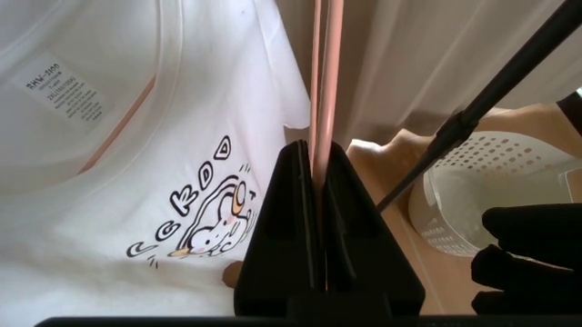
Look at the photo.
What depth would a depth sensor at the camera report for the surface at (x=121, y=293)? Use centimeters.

27.2 centimetres.

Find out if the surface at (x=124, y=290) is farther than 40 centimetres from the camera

Nope.

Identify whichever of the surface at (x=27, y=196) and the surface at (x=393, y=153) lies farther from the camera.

The surface at (x=393, y=153).

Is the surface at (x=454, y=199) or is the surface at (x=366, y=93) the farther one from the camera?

The surface at (x=454, y=199).

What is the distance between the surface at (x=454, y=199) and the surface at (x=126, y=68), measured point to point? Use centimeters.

117.3 centimetres.

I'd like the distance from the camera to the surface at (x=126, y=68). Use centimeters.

20.8 centimetres.

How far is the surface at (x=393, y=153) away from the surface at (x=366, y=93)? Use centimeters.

46.2 centimetres.

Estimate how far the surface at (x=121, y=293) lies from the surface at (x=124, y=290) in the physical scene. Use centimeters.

0.4 centimetres.

